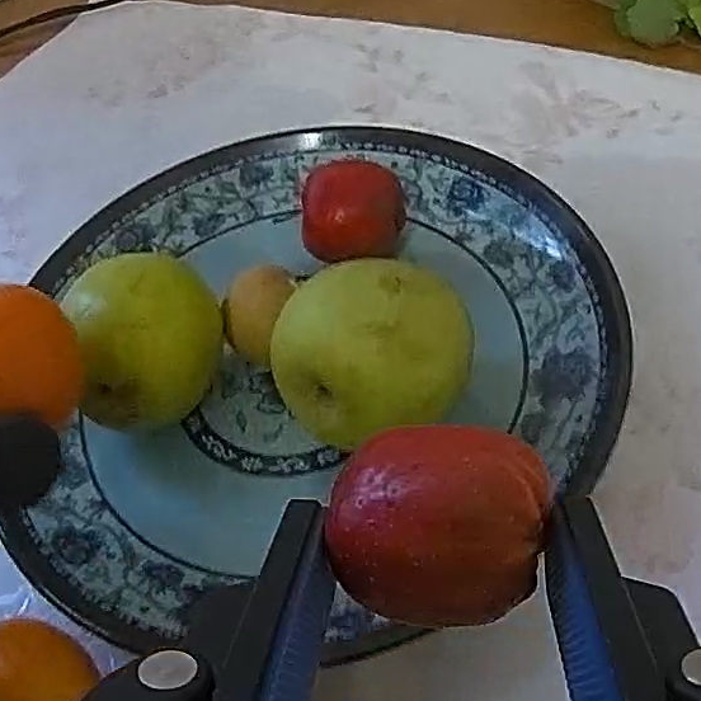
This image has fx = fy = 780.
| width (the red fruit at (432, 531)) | 31 mm. |
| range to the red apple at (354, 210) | 212 mm. |
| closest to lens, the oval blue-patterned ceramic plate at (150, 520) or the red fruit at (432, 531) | The red fruit. |
